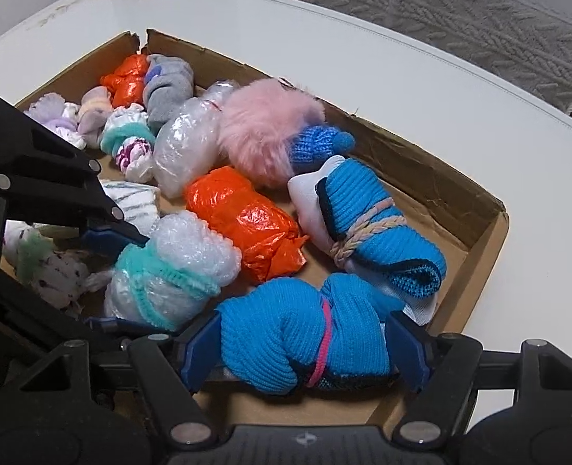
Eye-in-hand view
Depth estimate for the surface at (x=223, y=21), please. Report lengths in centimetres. The estimated depth of the surface at (x=223, y=21) from the camera is 37.6 centimetres.
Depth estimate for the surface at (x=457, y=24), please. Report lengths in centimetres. Relative to the camera, the surface at (x=457, y=24) sits at a depth of 83.4 centimetres.
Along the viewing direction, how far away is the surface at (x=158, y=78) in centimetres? From where the picture was taken, the surface at (x=158, y=78) is about 23.9 centimetres away.
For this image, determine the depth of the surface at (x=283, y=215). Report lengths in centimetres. In camera coordinates, the surface at (x=283, y=215) has a depth of 19.3 centimetres.
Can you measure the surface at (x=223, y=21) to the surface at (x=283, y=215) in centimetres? The 3D distance between the surface at (x=223, y=21) and the surface at (x=283, y=215) comes to 29.6 centimetres.
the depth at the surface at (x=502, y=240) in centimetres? The surface at (x=502, y=240) has a depth from the camera of 16.1 centimetres.
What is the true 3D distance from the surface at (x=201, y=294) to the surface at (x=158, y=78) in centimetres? The surface at (x=201, y=294) and the surface at (x=158, y=78) sit about 15.9 centimetres from each other.
